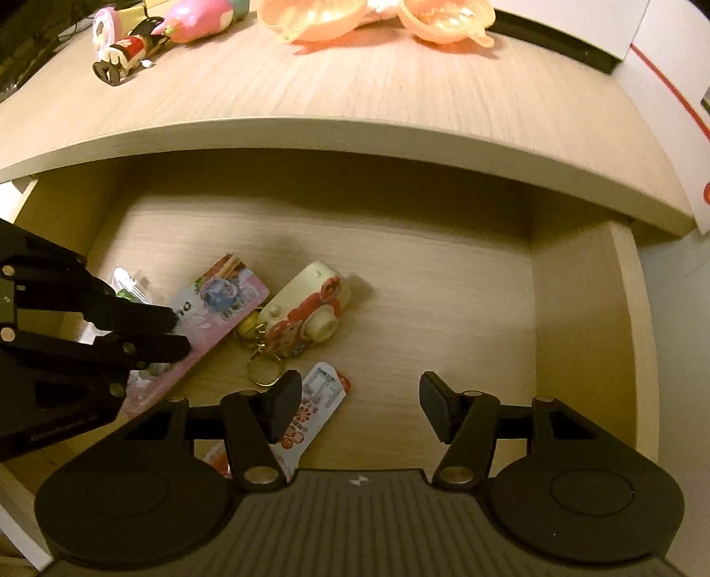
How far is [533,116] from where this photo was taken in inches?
6.08

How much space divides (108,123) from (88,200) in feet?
0.321

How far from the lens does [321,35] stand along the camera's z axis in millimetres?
174

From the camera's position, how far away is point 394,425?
0.196 metres

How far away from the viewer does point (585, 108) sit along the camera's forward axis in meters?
0.166

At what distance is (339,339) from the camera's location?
0.219 metres

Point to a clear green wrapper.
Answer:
(126, 284)

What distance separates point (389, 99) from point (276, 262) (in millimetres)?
143

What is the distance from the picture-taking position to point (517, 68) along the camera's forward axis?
18.2 centimetres

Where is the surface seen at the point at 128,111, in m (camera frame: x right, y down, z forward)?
(-0.169, -0.135, 0.165)

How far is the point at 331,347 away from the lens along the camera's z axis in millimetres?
216

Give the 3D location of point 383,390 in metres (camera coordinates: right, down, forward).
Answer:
(0.014, 0.060, 0.206)

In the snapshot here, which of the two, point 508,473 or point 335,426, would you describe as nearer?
point 508,473

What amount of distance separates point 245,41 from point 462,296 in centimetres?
26.9

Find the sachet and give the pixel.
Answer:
(315,408)

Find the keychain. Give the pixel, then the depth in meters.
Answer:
(310,306), 0.195 meters

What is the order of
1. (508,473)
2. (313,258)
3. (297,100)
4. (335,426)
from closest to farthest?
1. (508,473)
2. (297,100)
3. (335,426)
4. (313,258)

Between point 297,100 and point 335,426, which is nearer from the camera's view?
point 297,100

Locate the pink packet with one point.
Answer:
(221, 302)

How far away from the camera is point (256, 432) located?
70 millimetres

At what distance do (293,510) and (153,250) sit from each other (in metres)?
0.277
